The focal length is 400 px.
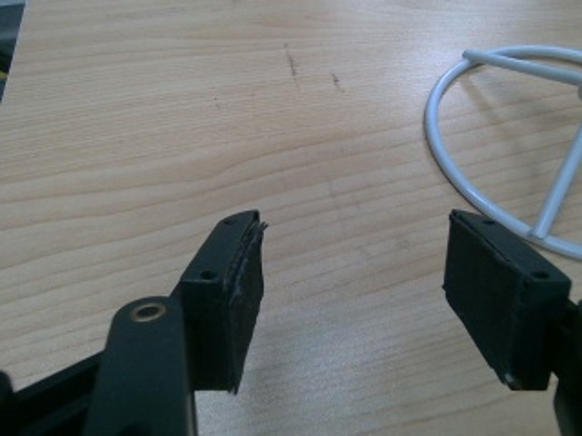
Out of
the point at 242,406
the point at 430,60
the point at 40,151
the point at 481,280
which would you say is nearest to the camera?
the point at 481,280

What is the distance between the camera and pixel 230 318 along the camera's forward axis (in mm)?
72

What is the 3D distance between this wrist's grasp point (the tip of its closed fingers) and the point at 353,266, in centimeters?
4.0

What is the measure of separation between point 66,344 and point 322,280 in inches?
3.60

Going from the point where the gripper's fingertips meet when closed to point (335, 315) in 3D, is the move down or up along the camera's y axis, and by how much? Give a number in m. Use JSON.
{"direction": "down", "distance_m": 0.027}

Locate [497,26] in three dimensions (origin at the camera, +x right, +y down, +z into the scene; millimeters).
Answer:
(127, -118, 234)

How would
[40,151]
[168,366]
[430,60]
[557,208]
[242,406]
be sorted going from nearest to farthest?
[168,366] < [242,406] < [557,208] < [40,151] < [430,60]

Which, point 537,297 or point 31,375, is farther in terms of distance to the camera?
point 31,375

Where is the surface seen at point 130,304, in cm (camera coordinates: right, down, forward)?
(-2.8, 1.5, 7.0)

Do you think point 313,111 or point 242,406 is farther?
point 313,111

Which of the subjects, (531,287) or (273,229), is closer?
(531,287)

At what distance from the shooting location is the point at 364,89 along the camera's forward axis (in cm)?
20.5

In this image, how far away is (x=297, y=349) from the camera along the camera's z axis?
0.440ft

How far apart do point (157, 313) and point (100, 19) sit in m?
0.25

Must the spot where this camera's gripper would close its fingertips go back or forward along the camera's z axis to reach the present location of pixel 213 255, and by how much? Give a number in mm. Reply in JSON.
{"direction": "back", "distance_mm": 33}

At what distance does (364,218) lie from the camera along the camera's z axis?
0.16 m

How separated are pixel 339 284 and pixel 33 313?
110 mm

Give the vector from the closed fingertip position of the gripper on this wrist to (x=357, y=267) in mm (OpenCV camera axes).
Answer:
(9, 12, 37)

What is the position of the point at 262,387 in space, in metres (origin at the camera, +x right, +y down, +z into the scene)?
(-0.009, 0.055, 0.128)

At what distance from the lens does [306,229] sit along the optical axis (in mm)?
160

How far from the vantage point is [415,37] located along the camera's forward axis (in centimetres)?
22.9

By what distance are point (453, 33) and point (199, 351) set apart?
237mm

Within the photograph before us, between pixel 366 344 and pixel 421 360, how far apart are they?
19mm

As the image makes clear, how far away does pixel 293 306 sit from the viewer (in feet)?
0.47

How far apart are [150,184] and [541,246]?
0.538 feet

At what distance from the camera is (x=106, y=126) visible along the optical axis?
197 mm

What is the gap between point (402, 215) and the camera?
16.2 cm
